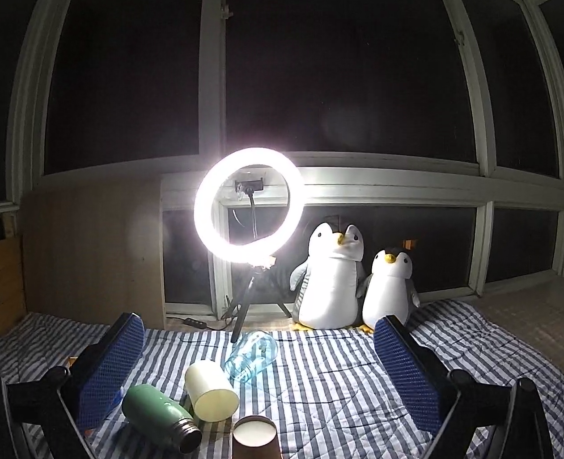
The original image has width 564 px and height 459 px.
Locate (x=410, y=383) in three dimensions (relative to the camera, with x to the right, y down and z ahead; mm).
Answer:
(45, 52, 77)

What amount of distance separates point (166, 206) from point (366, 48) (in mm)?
791

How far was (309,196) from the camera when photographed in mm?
726

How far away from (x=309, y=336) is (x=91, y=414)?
2.082 feet

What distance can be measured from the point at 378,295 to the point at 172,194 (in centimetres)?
59.4

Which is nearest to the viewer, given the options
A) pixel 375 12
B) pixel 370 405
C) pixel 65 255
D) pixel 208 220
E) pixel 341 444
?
pixel 341 444

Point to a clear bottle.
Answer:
[251, 355]

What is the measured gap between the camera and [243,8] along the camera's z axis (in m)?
0.662

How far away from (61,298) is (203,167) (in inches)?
23.64

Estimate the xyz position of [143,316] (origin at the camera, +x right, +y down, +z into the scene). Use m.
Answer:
(-0.365, 0.233, 0.640)

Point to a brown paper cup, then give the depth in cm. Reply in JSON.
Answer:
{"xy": [256, 447], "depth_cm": 24.2}

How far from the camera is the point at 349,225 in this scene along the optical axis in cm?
69.6

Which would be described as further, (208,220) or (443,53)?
(443,53)

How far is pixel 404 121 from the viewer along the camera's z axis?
0.758 meters

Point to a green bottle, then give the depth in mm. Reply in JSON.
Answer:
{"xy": [160, 415], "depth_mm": 291}

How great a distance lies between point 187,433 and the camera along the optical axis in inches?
10.97

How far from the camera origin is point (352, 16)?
2.269 feet

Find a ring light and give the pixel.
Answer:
(250, 207)

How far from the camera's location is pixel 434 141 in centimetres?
77.4

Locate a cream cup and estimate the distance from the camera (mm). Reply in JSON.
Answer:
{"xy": [211, 391], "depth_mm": 355}

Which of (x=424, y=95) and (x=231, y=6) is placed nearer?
(x=231, y=6)

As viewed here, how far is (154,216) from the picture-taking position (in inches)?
25.94
